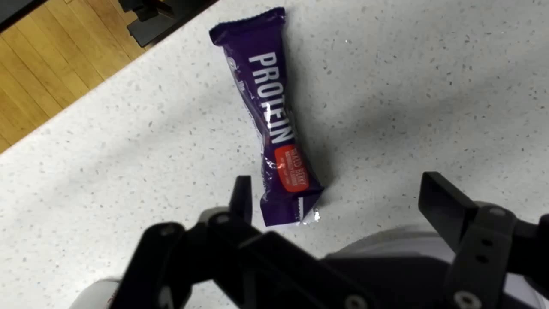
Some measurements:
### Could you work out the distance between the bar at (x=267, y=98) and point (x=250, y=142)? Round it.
About 5cm apart.

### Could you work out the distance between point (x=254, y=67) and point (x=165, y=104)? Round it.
About 7cm apart.

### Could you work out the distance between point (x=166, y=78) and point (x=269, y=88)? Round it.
About 8cm apart.

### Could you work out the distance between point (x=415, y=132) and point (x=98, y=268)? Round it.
About 28cm apart.

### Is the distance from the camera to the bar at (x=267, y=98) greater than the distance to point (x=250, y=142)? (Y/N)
N.

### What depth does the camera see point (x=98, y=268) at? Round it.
Maybe 26cm.

